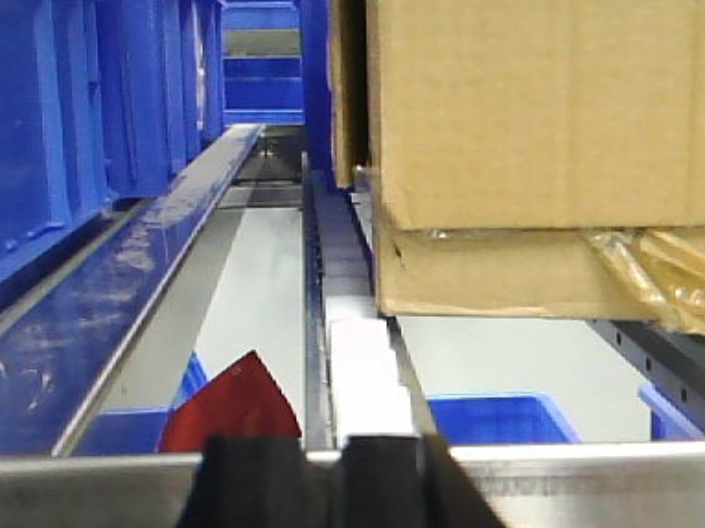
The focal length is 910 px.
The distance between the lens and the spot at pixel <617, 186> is 32.1 centimeters.
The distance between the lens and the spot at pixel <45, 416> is 24.6 centimeters.
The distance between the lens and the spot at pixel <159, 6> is 64.8 centimeters.
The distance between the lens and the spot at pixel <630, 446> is 19.7 centimeters.
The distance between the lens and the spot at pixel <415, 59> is 31.3 centimeters.
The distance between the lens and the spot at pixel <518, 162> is 31.6 centimeters.
